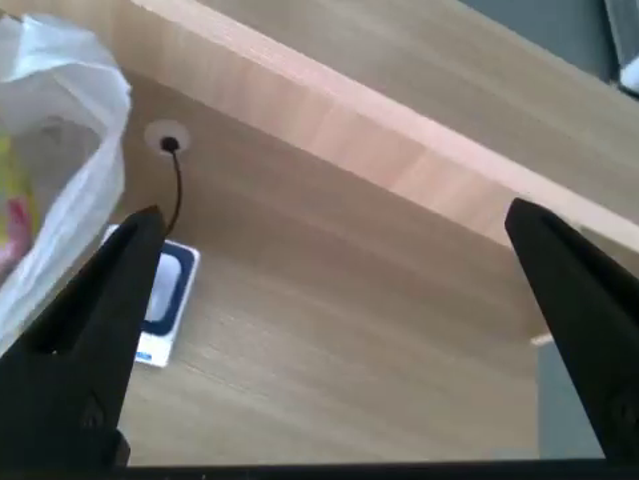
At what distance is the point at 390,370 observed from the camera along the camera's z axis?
1.790ft

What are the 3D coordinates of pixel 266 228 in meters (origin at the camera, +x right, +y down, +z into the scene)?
(-0.068, -0.015, 0.562)

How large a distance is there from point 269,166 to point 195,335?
0.253 metres

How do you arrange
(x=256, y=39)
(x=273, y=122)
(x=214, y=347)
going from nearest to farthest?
(x=256, y=39), (x=214, y=347), (x=273, y=122)

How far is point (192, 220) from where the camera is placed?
0.529m

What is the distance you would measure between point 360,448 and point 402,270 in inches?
9.51

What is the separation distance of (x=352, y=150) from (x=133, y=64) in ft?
1.052

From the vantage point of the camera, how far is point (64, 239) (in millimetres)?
425

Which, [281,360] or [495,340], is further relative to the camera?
[495,340]

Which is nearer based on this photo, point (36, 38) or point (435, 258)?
point (36, 38)

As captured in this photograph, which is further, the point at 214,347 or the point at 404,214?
the point at 404,214

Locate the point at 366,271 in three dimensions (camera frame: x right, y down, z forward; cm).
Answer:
(6.4, 4.2, 59.4)

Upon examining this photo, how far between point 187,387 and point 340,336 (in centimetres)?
19.1

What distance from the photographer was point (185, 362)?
458 mm

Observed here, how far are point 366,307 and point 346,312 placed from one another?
3.1 centimetres

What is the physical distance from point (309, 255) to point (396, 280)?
129mm

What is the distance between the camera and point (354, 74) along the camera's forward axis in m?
0.353

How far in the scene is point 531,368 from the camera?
0.631 m

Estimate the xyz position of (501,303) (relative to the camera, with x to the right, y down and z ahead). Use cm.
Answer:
(27.1, 9.4, 65.7)

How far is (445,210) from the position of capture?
0.664 meters

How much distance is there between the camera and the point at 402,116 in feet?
1.194

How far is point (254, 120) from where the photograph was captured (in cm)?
60.3

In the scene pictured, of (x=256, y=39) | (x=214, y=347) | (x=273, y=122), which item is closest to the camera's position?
(x=256, y=39)
